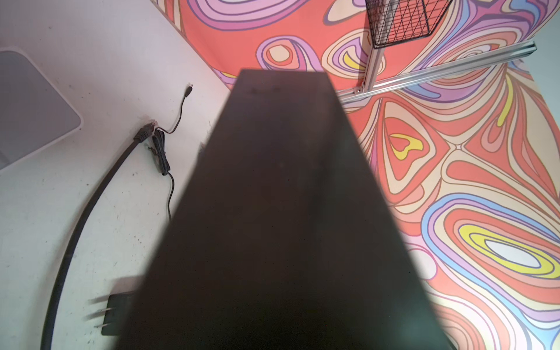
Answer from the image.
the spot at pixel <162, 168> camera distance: 30 cm
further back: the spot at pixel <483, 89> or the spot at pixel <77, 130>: the spot at pixel <483, 89>
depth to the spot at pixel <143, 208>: 27 cm
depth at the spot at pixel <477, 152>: 62 cm
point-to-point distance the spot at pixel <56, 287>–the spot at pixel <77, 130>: 14 cm
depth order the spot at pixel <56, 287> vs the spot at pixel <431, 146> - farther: the spot at pixel <431, 146>
